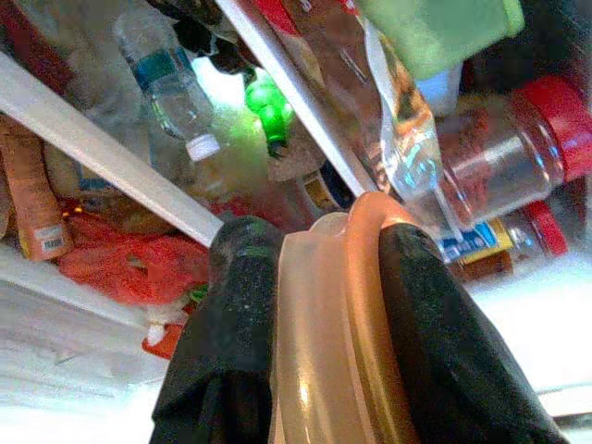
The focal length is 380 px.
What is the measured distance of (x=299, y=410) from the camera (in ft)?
0.21

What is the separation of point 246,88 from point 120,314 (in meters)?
0.39

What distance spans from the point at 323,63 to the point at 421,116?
4.10 inches

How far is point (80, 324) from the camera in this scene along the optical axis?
22.28 inches

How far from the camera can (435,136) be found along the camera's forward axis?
322 mm

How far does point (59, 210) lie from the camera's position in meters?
0.47

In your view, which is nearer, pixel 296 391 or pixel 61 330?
pixel 296 391

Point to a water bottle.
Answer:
(171, 80)

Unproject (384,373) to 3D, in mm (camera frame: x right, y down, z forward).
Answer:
(14, 25, 62)

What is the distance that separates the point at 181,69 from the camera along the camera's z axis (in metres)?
0.39

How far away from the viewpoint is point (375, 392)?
0.200 feet

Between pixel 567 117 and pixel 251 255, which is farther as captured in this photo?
pixel 567 117

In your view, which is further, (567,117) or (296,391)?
(567,117)

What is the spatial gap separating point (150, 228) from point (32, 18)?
0.881 feet

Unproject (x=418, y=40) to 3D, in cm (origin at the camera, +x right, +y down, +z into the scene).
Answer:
(10.3, -15.6, 32.9)

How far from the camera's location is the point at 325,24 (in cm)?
23.4

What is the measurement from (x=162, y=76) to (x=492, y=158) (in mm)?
339

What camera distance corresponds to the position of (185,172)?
1.709 feet
